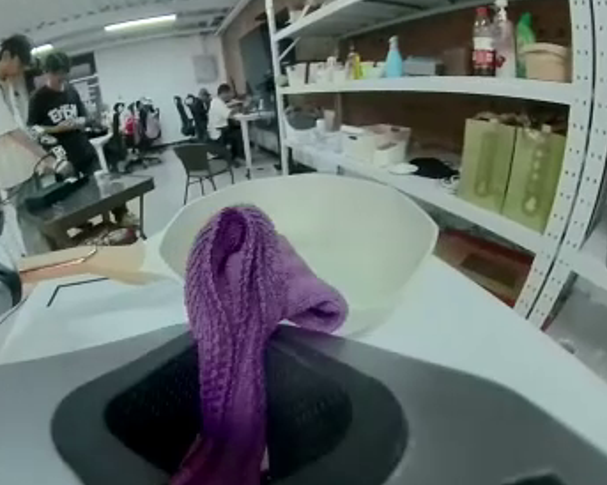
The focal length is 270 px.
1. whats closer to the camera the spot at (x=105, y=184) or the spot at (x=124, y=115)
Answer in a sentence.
Depth-wise, of the spot at (x=105, y=184) and the spot at (x=124, y=115), the nearer is the spot at (x=105, y=184).
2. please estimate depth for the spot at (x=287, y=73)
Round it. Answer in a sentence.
The spot at (x=287, y=73) sits 1.7 meters from the camera.
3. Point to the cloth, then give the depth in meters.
(x=236, y=271), 0.1 meters
